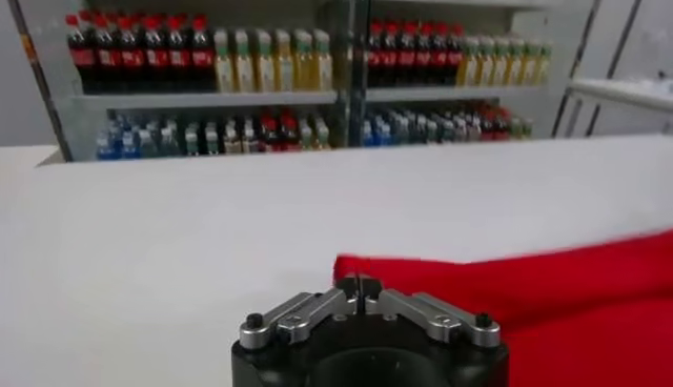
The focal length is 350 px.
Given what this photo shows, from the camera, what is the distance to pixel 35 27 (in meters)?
0.980

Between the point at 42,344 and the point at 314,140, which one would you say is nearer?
the point at 42,344

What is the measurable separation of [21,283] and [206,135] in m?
1.070

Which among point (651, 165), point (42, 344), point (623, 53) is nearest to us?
point (42, 344)

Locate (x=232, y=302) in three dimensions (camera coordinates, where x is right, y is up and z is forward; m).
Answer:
(-0.088, -0.087, 0.292)

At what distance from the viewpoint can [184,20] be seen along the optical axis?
119.0 cm

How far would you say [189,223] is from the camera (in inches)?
15.24

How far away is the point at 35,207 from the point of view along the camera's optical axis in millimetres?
396

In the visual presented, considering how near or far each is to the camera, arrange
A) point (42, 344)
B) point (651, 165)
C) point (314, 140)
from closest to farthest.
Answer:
1. point (42, 344)
2. point (651, 165)
3. point (314, 140)

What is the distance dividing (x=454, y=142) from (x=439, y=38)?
440mm

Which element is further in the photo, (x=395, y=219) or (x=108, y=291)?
(x=395, y=219)

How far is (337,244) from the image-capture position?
1.209 feet

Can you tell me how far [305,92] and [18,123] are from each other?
1.463 metres

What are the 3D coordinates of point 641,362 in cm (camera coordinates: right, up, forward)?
(22.9, -12.2, 25.8)

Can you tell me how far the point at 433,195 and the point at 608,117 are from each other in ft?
9.116

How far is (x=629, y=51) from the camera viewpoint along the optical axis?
2.265 m

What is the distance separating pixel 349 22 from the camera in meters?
1.156

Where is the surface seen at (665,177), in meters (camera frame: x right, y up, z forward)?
(0.539, 0.036, 0.565)

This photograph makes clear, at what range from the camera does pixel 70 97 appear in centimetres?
110.7

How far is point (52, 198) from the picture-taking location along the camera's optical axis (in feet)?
1.365

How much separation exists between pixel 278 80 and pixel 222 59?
202mm

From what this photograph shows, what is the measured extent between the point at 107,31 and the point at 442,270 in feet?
4.165

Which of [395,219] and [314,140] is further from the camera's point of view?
[314,140]
